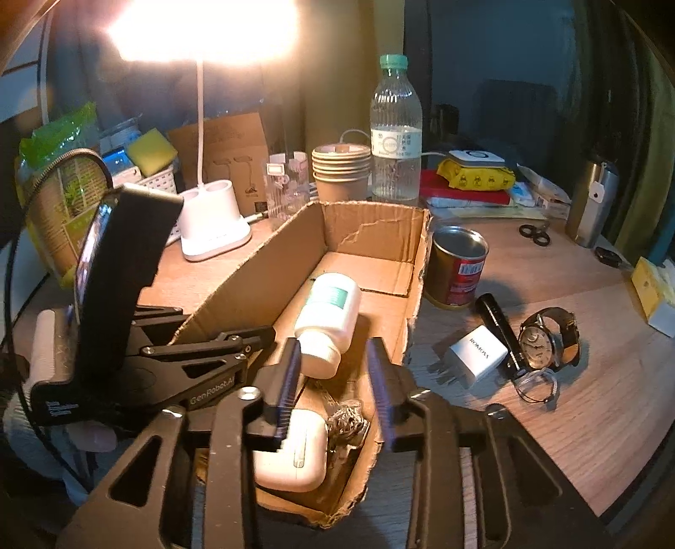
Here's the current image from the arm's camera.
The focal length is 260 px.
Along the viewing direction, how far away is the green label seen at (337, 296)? Its depth is about 19 cm.
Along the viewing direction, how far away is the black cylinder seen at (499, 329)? Its depth is about 19 cm.
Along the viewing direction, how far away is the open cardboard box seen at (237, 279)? Its depth is about 18 cm.
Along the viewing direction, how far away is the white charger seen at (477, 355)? Its depth is about 17 cm.
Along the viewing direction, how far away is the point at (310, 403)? Its depth is about 17 cm.
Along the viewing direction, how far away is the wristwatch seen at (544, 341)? Its depth is about 15 cm.
